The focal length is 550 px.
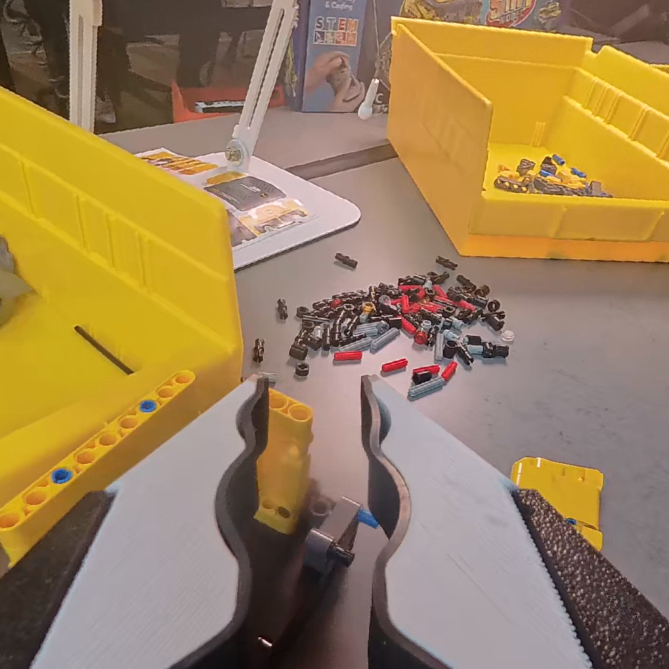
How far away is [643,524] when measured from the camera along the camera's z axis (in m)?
0.235

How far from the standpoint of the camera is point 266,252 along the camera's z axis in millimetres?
395

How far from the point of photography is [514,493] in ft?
0.302

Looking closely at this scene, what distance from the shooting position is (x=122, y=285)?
25.7 cm

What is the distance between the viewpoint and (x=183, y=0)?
235.6 cm

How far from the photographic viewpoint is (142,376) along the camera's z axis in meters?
0.200

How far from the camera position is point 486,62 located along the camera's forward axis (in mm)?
621

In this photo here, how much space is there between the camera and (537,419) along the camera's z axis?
0.286 meters

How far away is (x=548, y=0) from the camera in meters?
0.711
